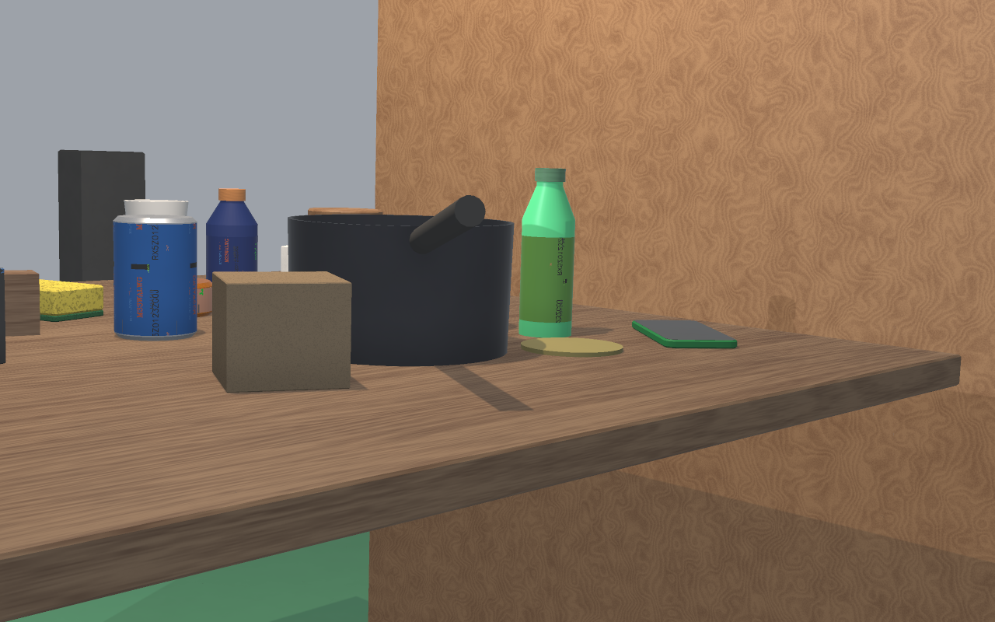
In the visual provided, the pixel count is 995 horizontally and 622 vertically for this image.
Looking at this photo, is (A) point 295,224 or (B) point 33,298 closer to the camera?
(A) point 295,224

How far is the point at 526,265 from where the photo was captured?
3.991 ft

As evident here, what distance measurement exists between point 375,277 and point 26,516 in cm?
46.8

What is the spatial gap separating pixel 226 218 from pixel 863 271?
711mm

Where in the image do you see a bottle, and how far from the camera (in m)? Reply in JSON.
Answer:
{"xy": [547, 259], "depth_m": 1.206}

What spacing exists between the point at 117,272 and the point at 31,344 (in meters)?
0.10

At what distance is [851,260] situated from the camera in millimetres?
1400

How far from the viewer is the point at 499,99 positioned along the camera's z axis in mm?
1763

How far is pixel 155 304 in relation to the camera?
1117 millimetres

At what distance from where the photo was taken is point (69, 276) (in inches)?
105.03

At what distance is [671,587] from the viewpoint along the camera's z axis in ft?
5.27

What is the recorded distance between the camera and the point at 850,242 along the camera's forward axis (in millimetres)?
1399

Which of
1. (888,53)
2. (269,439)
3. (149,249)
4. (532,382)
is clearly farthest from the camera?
(888,53)

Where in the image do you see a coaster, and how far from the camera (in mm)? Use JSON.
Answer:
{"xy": [571, 347], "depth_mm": 1131}

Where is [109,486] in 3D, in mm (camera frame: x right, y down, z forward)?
(-197, 89, 634)

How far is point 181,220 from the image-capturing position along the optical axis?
1124mm

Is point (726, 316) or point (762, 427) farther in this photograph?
point (726, 316)

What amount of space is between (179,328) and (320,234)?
0.631 feet

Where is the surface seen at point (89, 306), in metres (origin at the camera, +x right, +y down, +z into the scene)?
(-0.413, -0.004, 1.265)
